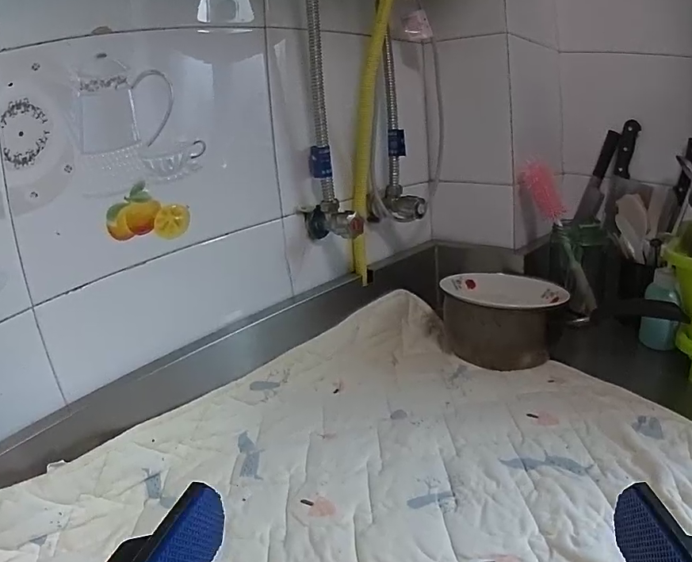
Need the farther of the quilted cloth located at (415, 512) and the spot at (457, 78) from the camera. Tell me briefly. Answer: The spot at (457, 78), I'd say.
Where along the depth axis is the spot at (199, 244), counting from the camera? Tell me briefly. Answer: Roughly 54.7 centimeters from the viewpoint.
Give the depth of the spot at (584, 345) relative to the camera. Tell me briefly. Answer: It's roughly 68.0 centimeters from the lens.
